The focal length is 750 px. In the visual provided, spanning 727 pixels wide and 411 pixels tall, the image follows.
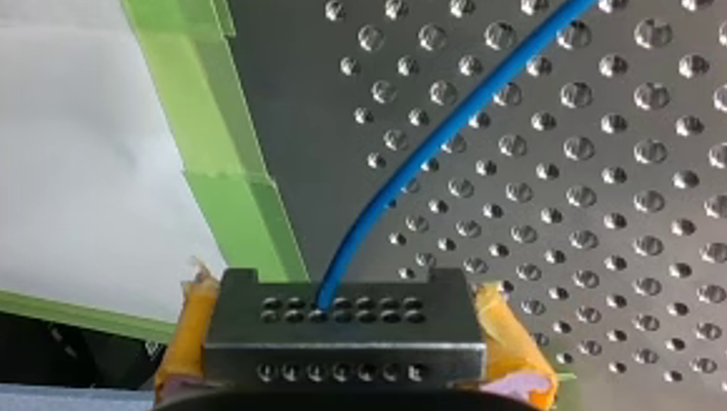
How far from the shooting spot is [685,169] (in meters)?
0.230

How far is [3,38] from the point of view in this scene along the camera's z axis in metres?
0.308

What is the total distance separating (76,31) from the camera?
0.284 meters

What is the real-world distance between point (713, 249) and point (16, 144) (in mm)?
305

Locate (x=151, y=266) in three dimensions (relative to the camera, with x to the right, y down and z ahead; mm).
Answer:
(-110, 32, 387)

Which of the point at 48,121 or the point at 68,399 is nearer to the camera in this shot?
the point at 48,121

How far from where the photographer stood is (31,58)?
0.308 metres

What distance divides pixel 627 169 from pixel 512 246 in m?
0.056

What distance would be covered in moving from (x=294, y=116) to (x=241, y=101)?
0.069ft

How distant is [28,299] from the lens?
0.480 metres

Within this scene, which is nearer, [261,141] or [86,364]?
[261,141]

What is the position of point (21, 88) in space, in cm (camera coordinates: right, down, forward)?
(-15.0, -5.1, 32.6)

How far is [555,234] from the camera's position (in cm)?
26.7

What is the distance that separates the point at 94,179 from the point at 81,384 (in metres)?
0.637

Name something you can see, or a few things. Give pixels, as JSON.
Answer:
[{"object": "blue cable", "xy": [547, 33]}]

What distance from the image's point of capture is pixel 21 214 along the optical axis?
406 mm

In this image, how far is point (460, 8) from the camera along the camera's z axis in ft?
0.722

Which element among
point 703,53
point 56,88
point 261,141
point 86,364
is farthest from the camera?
point 86,364
